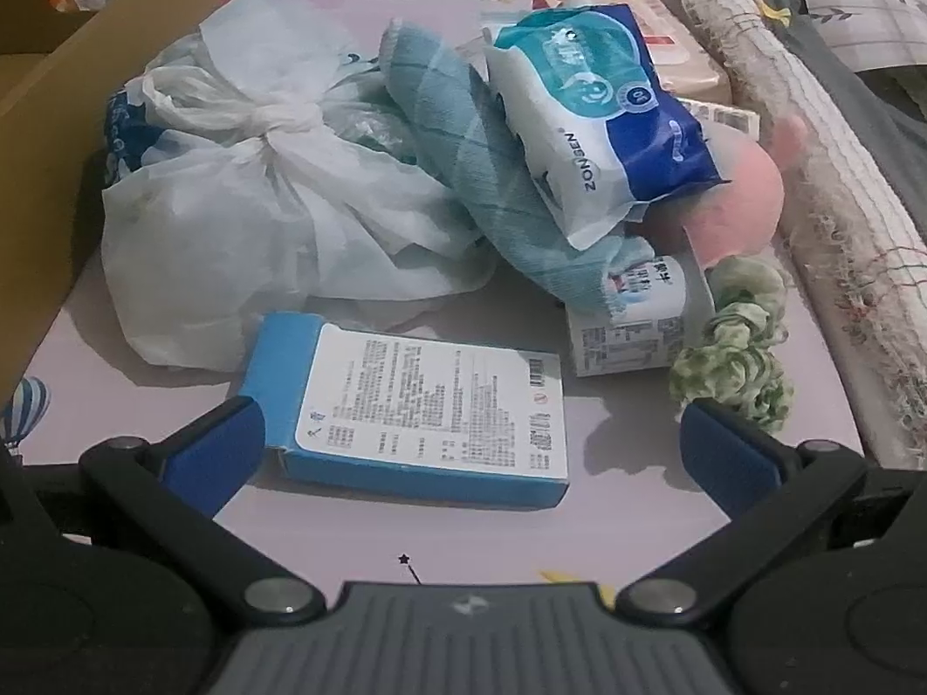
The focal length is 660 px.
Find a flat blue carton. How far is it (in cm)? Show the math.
Pixel: (425, 409)
Endpoints: (240, 388), (567, 442)
Size in the image = √((567 - 240)² + (442 - 388)²) = 331 px
Actual size ≈ 13.3 cm
Distance from the camera = focal length · actual size / size in the image = 660 · 13.3 / 331 = 26.5 cm
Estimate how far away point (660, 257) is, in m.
0.299
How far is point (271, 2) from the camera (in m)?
0.347
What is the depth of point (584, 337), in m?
0.278
